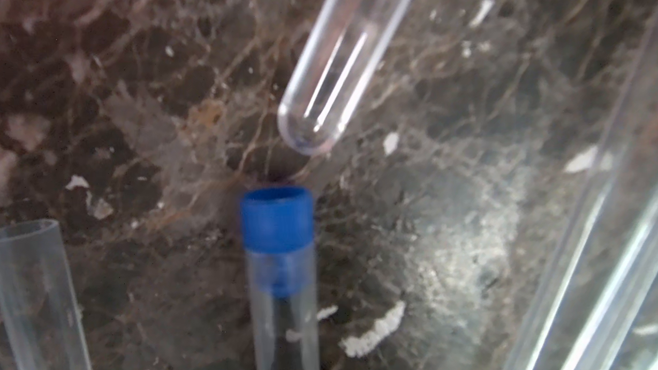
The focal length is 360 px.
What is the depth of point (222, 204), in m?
0.086
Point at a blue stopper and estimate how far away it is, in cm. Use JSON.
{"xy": [275, 209], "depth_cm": 7.1}
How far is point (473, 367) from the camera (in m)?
0.089
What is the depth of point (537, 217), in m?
0.079
